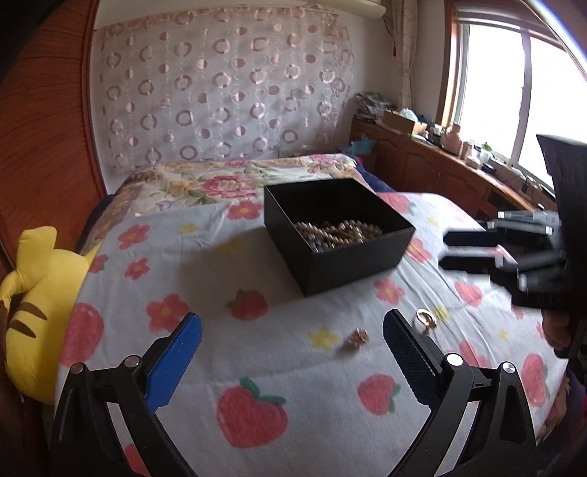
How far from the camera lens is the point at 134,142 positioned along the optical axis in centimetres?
143.6

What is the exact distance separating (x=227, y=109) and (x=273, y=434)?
6.709 ft

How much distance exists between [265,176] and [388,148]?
118.6 cm

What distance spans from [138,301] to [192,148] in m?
1.920

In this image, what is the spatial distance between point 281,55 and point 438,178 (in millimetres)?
1594

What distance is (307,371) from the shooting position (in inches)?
6.03

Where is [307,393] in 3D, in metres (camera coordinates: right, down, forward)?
(0.010, 0.104, 0.139)

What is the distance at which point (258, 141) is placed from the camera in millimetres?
1869

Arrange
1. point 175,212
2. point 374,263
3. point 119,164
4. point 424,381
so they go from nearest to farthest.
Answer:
1. point 424,381
2. point 374,263
3. point 175,212
4. point 119,164

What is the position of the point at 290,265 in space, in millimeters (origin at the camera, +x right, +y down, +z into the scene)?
(-3, 16, 229)

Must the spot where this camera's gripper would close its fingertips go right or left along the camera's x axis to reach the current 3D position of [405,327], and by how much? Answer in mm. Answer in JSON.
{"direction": "right", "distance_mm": 48}

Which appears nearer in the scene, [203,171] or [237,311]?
[237,311]

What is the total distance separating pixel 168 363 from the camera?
6.8 cm

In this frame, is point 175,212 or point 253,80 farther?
point 253,80

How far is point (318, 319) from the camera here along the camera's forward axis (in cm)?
19.1

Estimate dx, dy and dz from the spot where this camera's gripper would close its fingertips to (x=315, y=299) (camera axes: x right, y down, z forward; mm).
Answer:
(21, 12, 77)

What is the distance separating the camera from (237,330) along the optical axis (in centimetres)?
17.7

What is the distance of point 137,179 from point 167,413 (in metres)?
1.230

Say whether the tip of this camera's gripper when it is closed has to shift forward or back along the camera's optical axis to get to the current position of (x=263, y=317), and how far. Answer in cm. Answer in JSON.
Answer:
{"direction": "forward", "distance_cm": 5.9}

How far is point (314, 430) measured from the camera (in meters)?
0.117

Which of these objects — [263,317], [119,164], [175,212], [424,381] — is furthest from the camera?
[119,164]

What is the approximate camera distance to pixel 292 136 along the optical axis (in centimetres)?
192.4

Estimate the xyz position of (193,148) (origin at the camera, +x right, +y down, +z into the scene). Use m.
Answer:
(-0.872, -0.888, 1.693)

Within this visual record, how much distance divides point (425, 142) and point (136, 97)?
2.355 m

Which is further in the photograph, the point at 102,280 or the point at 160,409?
the point at 102,280

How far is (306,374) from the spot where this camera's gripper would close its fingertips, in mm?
63

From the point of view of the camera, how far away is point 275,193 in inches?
10.34
